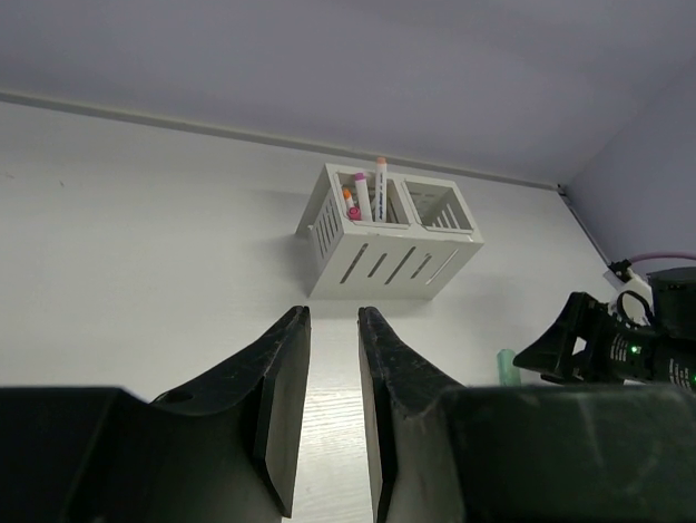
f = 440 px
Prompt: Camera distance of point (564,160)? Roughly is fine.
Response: roughly 0.95 m

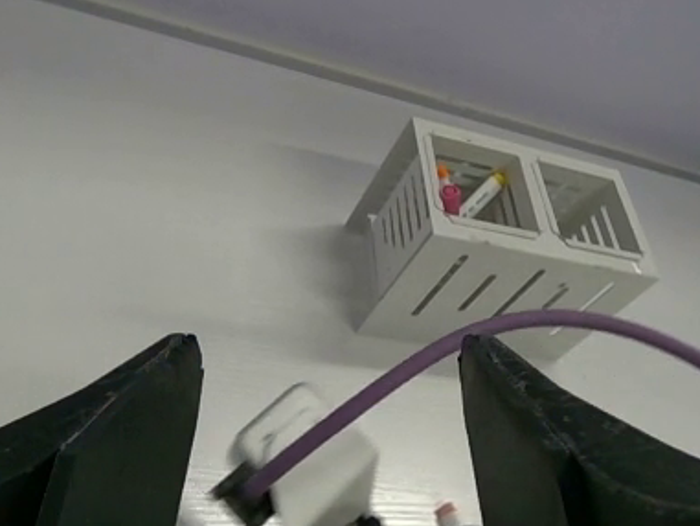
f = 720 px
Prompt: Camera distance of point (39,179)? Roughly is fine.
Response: roughly 0.52 m

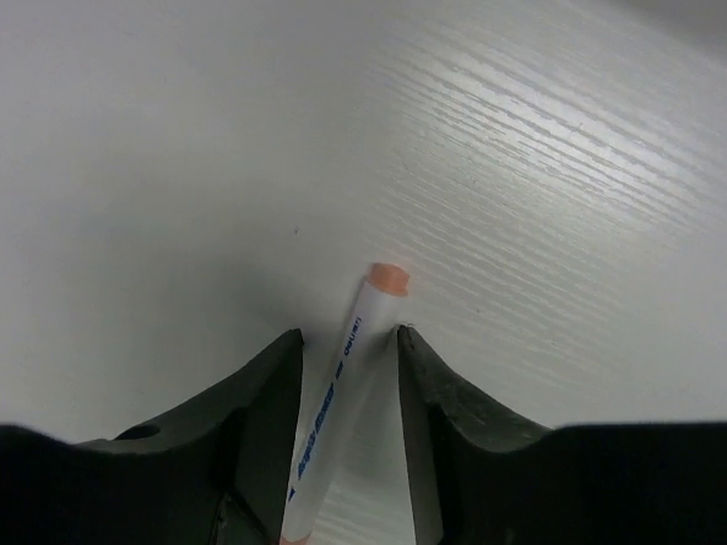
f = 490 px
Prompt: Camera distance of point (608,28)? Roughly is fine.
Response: roughly 0.14 m

